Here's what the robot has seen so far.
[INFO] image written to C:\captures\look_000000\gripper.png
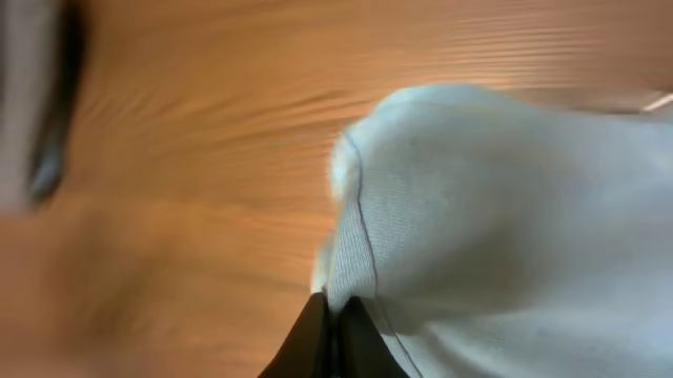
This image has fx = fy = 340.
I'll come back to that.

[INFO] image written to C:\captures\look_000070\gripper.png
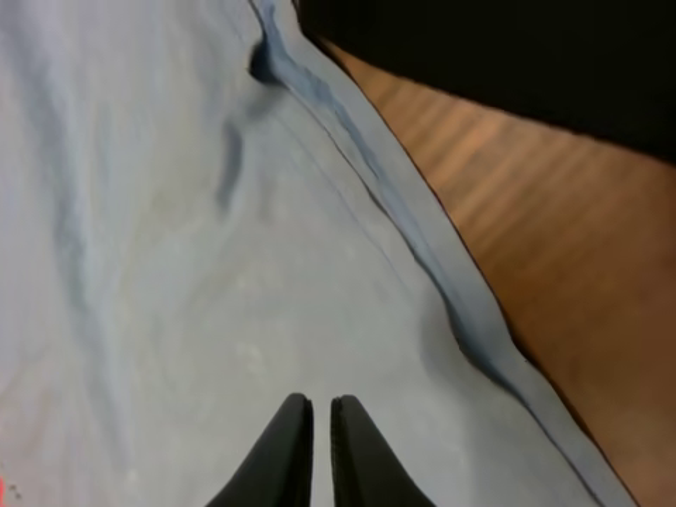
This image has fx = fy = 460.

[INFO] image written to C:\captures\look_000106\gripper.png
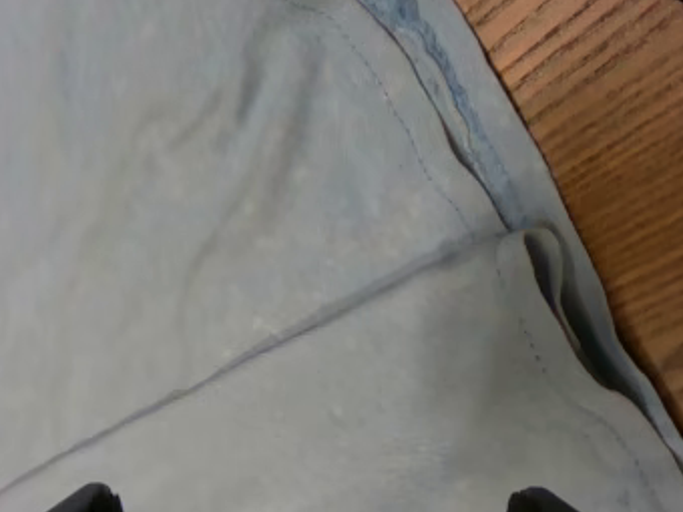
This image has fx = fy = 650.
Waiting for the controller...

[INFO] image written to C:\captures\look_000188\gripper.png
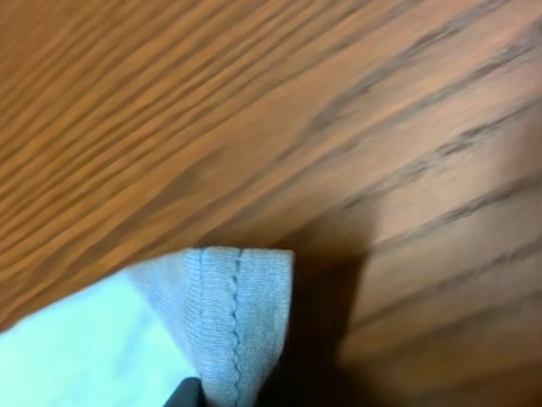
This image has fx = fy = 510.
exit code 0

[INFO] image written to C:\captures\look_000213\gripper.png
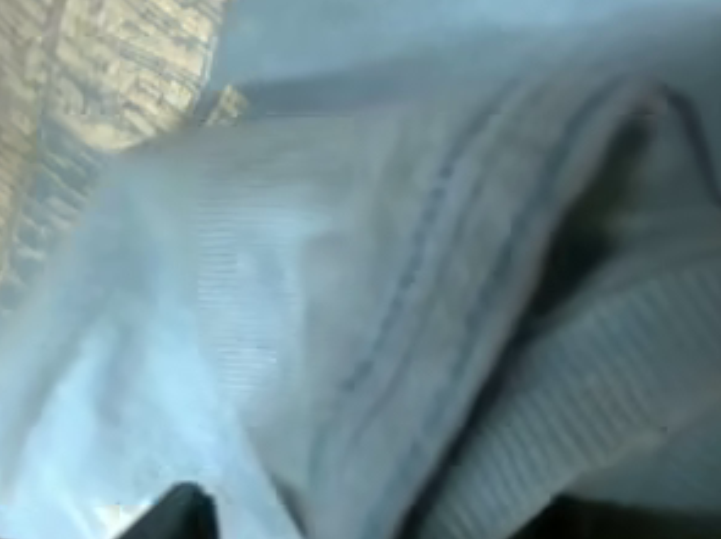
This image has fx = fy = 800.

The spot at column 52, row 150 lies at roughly twelve centimetres from the camera.
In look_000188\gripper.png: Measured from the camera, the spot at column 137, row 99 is fourteen centimetres away.
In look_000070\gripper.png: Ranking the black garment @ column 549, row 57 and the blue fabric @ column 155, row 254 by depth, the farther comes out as the blue fabric.
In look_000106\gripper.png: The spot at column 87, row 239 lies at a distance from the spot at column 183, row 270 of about four centimetres.
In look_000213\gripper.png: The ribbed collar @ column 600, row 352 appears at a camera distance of eight centimetres.
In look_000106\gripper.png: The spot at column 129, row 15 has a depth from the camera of nineteen centimetres.
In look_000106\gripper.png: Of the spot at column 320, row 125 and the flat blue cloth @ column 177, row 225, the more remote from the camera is the flat blue cloth @ column 177, row 225.
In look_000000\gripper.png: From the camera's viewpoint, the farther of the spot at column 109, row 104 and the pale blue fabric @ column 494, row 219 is the spot at column 109, row 104.
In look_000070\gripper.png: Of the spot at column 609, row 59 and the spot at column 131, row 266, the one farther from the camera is the spot at column 131, row 266.
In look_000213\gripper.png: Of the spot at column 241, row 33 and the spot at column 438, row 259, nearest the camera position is the spot at column 438, row 259.
